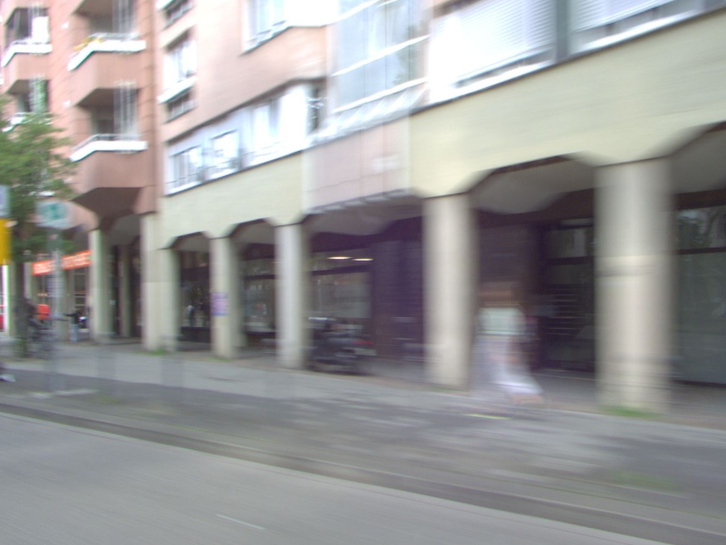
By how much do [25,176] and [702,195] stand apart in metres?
16.2

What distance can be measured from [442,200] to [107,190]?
13.0m

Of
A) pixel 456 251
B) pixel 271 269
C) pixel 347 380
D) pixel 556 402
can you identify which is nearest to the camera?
pixel 556 402

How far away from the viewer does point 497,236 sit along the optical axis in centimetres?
1124

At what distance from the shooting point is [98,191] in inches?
731

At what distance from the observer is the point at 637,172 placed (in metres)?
6.75

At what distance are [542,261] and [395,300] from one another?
395 cm

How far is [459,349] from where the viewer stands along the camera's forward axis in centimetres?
887

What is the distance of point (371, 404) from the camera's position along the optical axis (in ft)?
25.9

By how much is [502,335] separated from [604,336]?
7602mm

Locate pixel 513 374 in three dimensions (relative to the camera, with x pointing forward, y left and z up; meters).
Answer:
(6.62, -1.89, -1.22)

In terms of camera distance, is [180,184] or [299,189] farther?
[180,184]

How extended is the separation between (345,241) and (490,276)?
16.3 feet

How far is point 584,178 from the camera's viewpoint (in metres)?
8.81

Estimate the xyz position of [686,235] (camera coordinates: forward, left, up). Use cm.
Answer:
(1072, -669, 76)

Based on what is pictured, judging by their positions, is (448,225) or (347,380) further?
(347,380)

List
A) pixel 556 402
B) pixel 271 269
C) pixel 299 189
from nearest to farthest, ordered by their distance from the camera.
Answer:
pixel 556 402 → pixel 299 189 → pixel 271 269

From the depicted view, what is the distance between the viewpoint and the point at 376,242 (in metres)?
14.1

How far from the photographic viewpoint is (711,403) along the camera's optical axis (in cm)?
725

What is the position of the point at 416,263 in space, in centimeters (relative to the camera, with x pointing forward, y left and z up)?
(1293, -128, 20)

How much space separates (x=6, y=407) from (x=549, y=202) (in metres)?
9.77

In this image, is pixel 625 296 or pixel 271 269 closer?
pixel 625 296

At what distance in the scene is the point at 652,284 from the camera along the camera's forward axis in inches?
258
